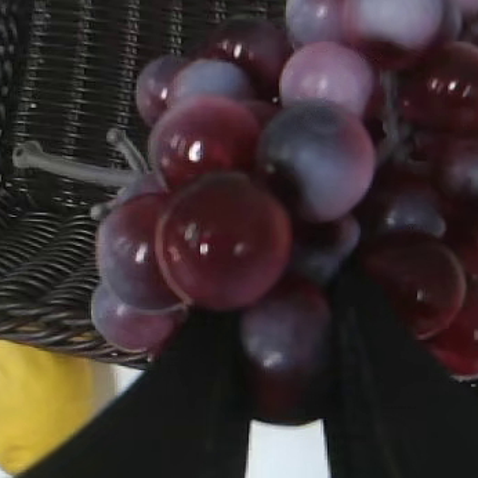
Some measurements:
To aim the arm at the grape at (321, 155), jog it 0 centimeters right and 3 centimeters up.
